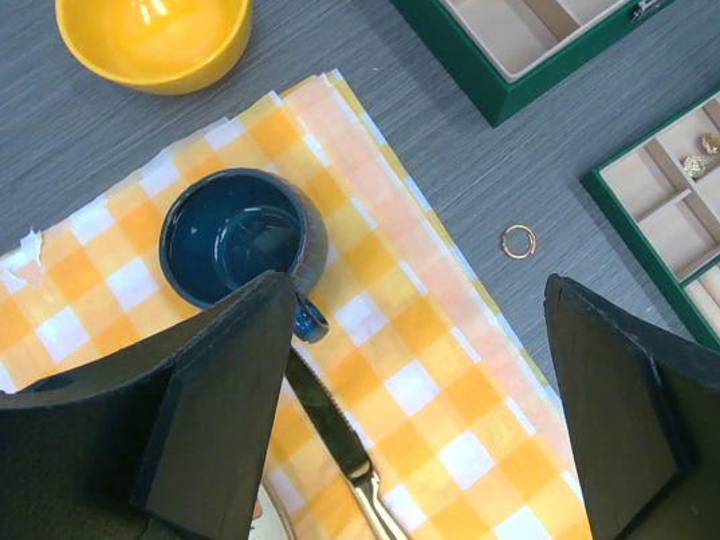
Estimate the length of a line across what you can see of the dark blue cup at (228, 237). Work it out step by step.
True span ≈ 8.7 cm
Endpoints: (165, 218), (324, 268)
Apparent span = √((324 - 165)² + (268 - 218)²) = 167 px
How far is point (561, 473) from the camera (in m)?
0.305
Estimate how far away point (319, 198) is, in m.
0.336
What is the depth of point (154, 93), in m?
0.311
